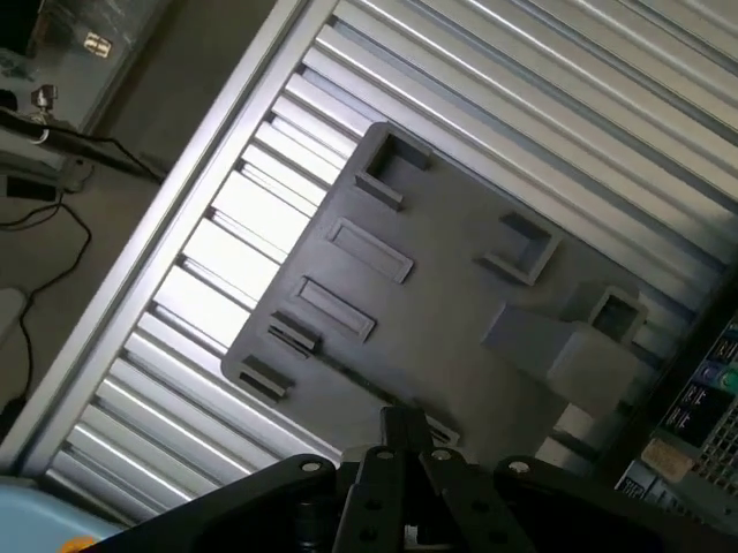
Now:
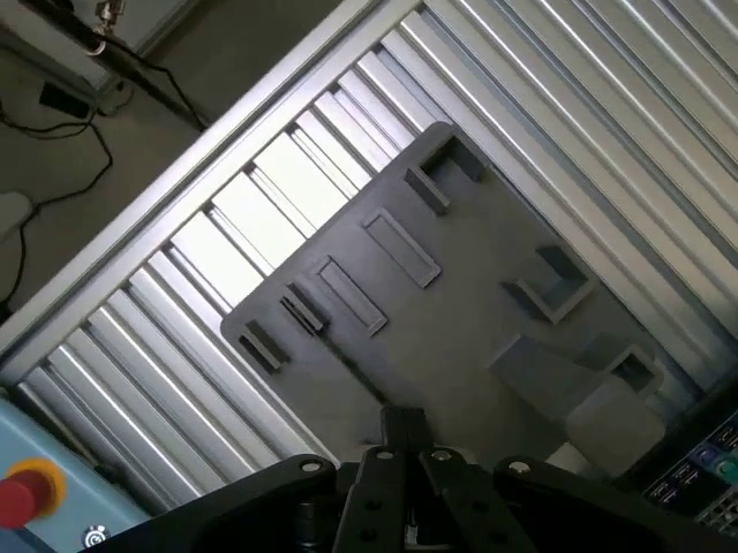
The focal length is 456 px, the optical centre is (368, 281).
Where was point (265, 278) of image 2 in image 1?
[251, 312]
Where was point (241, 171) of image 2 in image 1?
[203, 217]
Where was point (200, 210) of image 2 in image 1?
[174, 264]
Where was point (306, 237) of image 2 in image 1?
[279, 264]
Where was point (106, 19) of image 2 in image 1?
[43, 105]
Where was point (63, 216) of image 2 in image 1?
[58, 298]
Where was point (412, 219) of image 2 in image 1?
[374, 221]
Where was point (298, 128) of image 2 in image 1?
[246, 163]
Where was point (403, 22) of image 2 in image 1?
[318, 38]
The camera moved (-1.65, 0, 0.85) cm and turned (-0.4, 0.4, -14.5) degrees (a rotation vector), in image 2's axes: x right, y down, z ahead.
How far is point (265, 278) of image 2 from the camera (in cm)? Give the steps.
In image 1: (251, 312)
Lens distortion: small
Without the rotation = (251, 312) rotated by (0.4, -0.4, 14.5) degrees = (244, 278)
Shift in x = 244 - 265 = -21 px
Pixels from centre = 244 - 368 = -124 px
Depth = (focal length × move right - pixels from centre × move ahead) / shift = (456 × (-1.65) - (-124) × 0.85) / (-21) = (-752.4 - (-105.4)) / (-21) = -647 / (-21) = 30.8 cm
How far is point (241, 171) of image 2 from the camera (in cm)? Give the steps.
In image 1: (203, 217)
Lens distortion: small
Without the rotation = (203, 217) rotated by (0.4, -0.4, 14.5) degrees = (221, 174)
Shift in x = 221 - 241 = -20 px
Pixels from centre = 221 - 368 = -147 px
Depth = (focal length × move right - pixels from centre × move ahead) / shift = (456 × (-1.65) - (-147) × 0.85) / (-20) = (-752.4 - (-124.95)) / (-20) = -627.45 / (-20) = 31.4 cm
